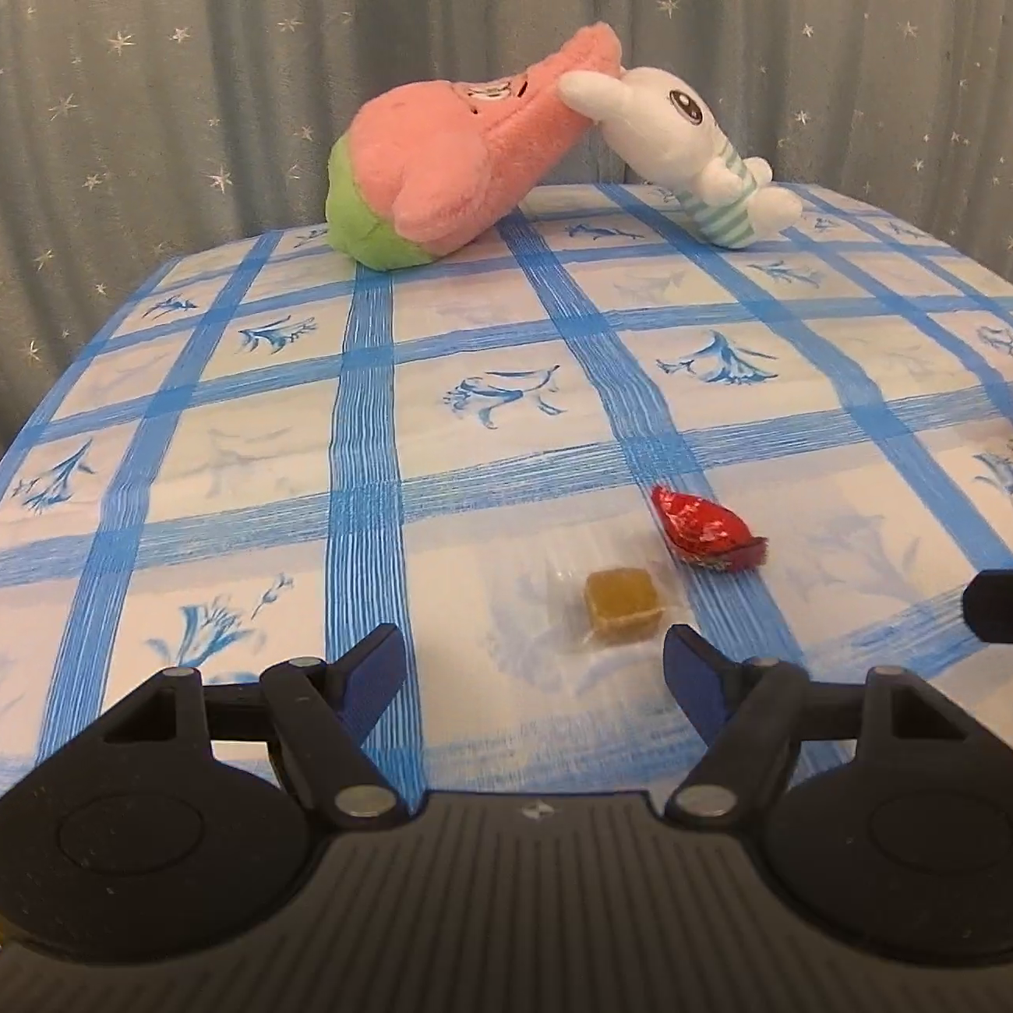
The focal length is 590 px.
<question>Would the red candy at column 700, row 530 have to shift to the right or to the left to be centred horizontally in the shot?</question>
<answer>left</answer>
<question>Would a 0.05 metres gap between the fingers be too small for the red candy at column 700, row 530? (Y/N)</question>
<answer>N.</answer>
<question>If the brown cube candy at column 621, row 615 had to go to where the red candy at column 700, row 530 is, what would the move be in the camera's left/right, up/down and forward/back directions? Measure in m. Use signs: + is right and down and forward.</question>
<answer>[0.026, -0.024, 0.009]</answer>
